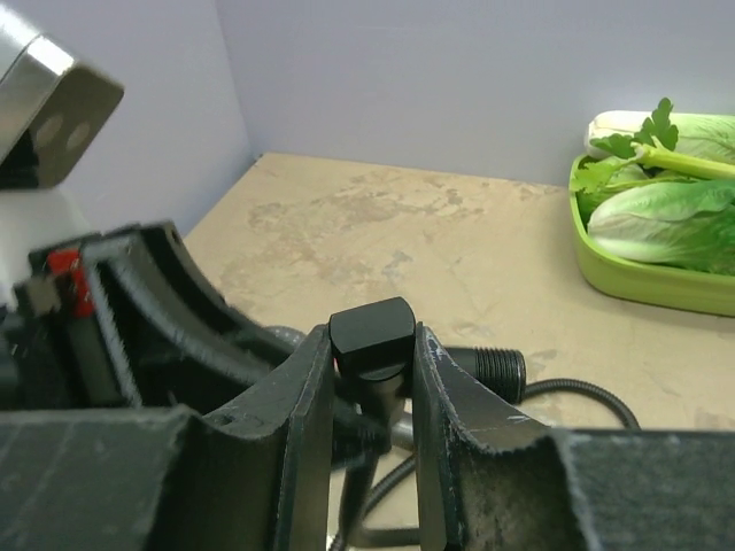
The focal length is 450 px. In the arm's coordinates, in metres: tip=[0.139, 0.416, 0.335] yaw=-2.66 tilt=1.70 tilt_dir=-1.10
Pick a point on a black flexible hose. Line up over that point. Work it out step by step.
Black flexible hose: at (565, 385)
Spot straight below the gripper: (372, 336)
Gap right in the image: about 0.183 m
Gap up in the image: about 0.185 m, ignoring height (the point only appears below the landing spot because of the viewpoint)
Image right, in the arm's axes = (cos(yaw), sin(yaw)) = (cos(-2.66), sin(-2.66)) = (-0.886, -0.463)
Image up, in the arm's axes = (-sin(yaw), cos(yaw)) = (0.463, -0.886)
Move = gap right * image right + gap up * image up = 0.183 * (-0.886, -0.463) + 0.185 * (0.463, -0.886) = (-0.076, -0.249) m
Target = tip + move = (0.139, 0.416) + (-0.076, -0.249) = (0.063, 0.167) m
Distance to move = sqrt((-0.076)^2 + (-0.249)^2) = 0.260 m
Already lined up (within 0.02 m)? 0.260 >= 0.02, so no
